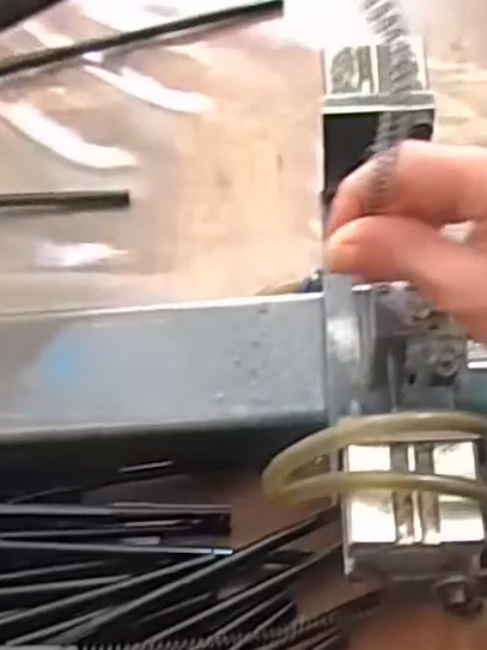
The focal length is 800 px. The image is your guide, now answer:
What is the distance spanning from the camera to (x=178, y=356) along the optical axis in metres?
0.435

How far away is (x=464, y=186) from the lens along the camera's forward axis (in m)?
0.281

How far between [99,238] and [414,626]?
34.3 centimetres

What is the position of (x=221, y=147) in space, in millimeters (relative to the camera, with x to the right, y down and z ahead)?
(-13, -123, 627)

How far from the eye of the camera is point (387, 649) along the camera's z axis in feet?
1.340

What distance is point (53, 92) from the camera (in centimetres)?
67.9

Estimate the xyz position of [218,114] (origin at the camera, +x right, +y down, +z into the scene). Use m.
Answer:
(-0.016, -0.150, 0.644)

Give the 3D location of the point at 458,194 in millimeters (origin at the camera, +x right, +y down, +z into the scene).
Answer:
(74, -43, 282)

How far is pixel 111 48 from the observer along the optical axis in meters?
0.700

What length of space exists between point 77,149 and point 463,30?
0.315 m

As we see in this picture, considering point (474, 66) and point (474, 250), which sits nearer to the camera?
point (474, 250)

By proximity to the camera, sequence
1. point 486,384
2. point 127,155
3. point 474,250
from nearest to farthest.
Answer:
1. point 474,250
2. point 486,384
3. point 127,155

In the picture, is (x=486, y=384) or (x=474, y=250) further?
(x=486, y=384)

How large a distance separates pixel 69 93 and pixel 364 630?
0.468 m

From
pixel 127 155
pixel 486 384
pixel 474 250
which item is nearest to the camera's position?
pixel 474 250

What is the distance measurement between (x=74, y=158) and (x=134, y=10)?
0.150 metres

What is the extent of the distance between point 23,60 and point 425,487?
20.42 inches

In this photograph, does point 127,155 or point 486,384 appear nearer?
point 486,384

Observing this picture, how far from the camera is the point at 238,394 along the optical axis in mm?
410

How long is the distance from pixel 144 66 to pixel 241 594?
0.432m

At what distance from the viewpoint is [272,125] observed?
0.631m

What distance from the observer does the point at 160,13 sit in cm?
70.6

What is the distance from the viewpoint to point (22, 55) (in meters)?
0.680
